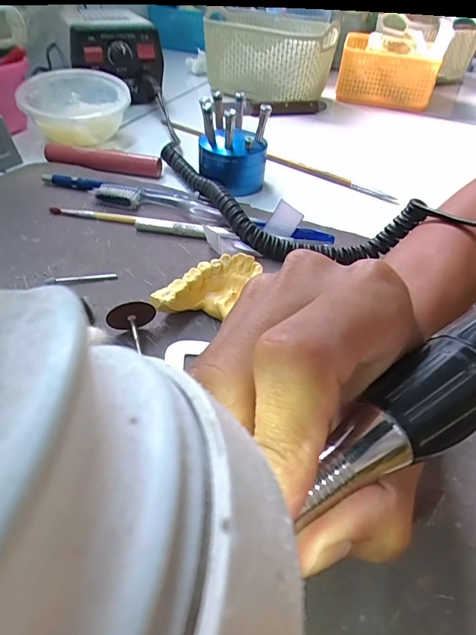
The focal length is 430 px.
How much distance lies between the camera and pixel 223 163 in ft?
1.143

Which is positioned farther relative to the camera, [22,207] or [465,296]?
[22,207]

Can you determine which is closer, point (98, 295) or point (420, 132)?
point (98, 295)

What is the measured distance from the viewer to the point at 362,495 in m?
0.106

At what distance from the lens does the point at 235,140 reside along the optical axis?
345mm

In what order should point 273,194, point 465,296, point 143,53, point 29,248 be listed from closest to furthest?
point 465,296 → point 29,248 → point 273,194 → point 143,53

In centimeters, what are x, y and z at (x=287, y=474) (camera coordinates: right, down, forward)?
(1.1, 3.5, 9.4)

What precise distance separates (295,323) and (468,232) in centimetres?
18.1

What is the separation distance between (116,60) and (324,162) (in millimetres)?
293

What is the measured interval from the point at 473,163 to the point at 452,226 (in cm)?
46.8

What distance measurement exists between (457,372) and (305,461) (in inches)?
2.07

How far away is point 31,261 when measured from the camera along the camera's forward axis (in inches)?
10.97

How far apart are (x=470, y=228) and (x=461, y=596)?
175mm

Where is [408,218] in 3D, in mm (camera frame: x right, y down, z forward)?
(109, -63, 272)

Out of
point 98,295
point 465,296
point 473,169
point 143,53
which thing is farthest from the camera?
point 473,169

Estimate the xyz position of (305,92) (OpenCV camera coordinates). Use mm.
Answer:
(83, -279, 529)

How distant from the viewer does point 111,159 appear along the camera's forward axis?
14.96 inches

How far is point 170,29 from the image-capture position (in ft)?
2.505

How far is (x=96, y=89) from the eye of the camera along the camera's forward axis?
41.8cm

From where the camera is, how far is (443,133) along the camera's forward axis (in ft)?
1.824

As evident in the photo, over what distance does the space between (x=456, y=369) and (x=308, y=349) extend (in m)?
0.051

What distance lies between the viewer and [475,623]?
145 millimetres

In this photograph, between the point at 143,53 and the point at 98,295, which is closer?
the point at 98,295
